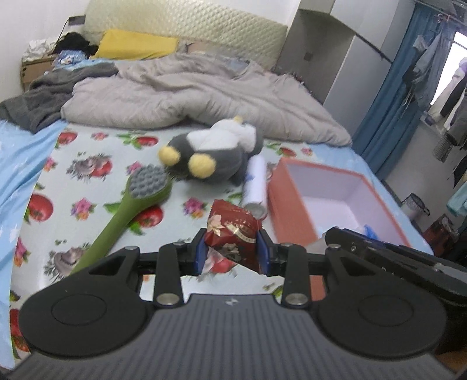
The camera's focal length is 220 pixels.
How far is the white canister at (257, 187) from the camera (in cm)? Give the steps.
Physical size: about 5.7 cm
Edges: (243, 187), (266, 187)
Size in pixels = 266 - 243 = 23 px
Distance from the camera = focal length * physical size / size in pixels = 220 * 5.7 / 23 = 54.5 cm
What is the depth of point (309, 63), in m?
2.024
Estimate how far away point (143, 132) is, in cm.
63.5
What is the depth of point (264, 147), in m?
0.775
